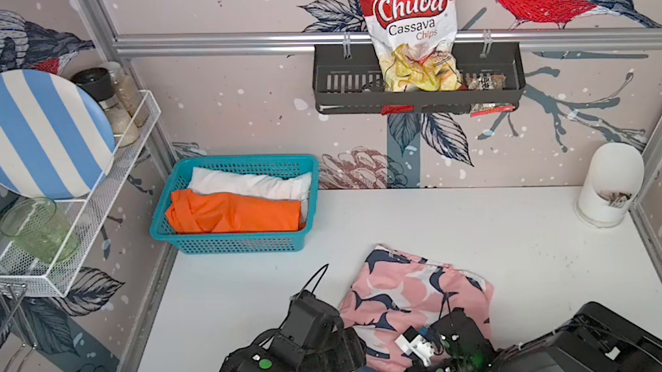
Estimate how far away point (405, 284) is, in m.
1.056
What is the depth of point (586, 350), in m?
0.544
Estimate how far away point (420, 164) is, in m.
1.238
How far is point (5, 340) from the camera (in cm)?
71.7
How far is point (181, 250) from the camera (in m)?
1.097
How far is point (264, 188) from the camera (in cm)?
115.7
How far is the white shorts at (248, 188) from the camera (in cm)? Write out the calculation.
Physical size ≈ 30.2 cm
Edge pixels: (187, 185), (309, 192)
Size in pixels = √((309 − 187)² + (192 − 185)²) = 122 px
Focal length ≈ 470 px
Distance = focal length × physical size / size in pixels = 470 × 30.2 / 122 = 116.3 cm
